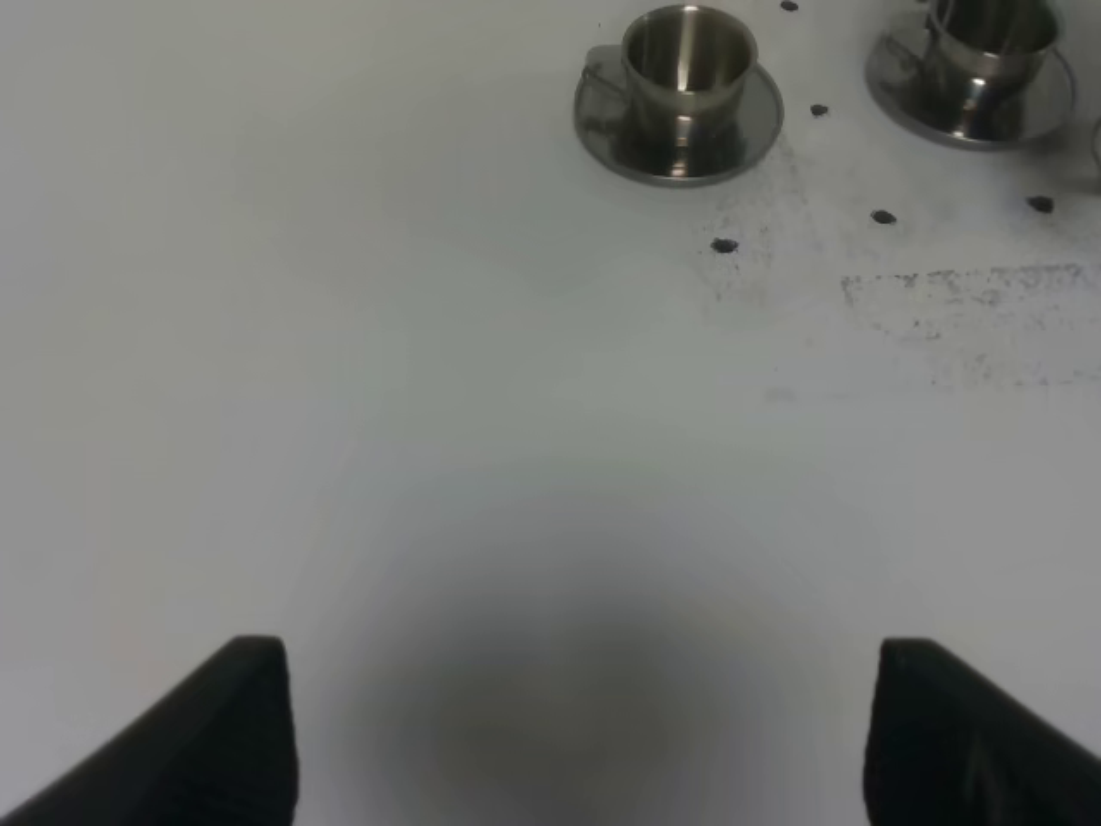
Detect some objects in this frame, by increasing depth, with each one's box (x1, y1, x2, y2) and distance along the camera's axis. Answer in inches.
- metal cup: [922, 0, 1061, 110]; 17.2 in
- metal cup: [621, 5, 757, 153]; 17.8 in
- metal saucer: [575, 46, 784, 188]; 18.0 in
- metal saucer: [865, 15, 1077, 150]; 18.6 in

